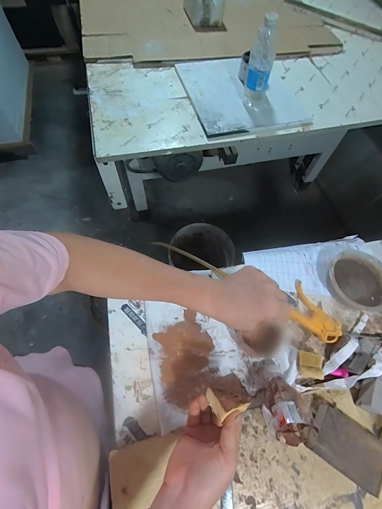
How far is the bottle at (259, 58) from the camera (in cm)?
66.8
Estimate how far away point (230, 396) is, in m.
0.327
